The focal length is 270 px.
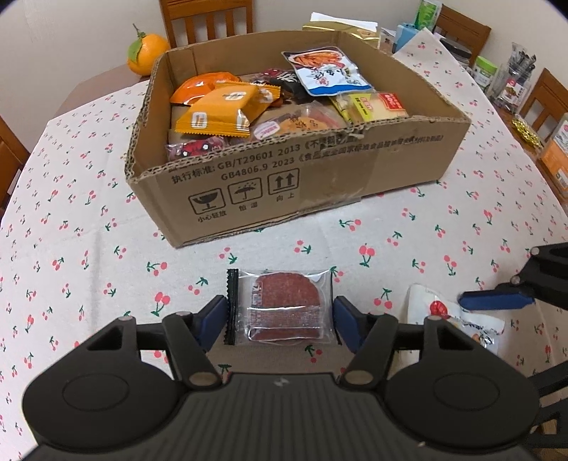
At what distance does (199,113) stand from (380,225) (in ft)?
0.587

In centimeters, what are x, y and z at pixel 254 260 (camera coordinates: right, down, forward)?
(-1.9, 1.5, 18.6)

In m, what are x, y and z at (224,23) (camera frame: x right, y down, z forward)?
(-0.240, -0.917, 0.832)

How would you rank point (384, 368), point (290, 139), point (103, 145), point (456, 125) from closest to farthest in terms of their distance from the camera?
1. point (384, 368)
2. point (290, 139)
3. point (456, 125)
4. point (103, 145)

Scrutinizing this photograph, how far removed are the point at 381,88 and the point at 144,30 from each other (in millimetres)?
1120

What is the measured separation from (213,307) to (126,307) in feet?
0.283

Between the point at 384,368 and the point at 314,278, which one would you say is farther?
the point at 314,278

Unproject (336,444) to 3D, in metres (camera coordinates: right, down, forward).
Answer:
(0.010, 0.039, 0.038)

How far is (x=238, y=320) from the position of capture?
0.151 m

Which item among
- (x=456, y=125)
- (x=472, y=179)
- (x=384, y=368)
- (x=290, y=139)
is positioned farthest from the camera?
(x=472, y=179)

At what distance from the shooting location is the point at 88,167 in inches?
9.46

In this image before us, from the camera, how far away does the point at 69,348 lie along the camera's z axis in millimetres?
144

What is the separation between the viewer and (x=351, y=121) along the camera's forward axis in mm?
225

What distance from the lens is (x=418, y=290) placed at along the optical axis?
16.7 centimetres

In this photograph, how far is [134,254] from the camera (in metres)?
0.187

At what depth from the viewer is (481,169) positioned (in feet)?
0.799

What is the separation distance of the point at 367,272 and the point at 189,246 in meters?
0.133

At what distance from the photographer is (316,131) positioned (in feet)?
0.456

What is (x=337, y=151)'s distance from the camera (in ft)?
0.503

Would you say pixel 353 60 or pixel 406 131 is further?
pixel 353 60

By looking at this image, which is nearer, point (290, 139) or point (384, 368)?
point (384, 368)

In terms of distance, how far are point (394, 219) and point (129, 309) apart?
8.60 inches

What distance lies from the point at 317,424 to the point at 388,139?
0.164 metres
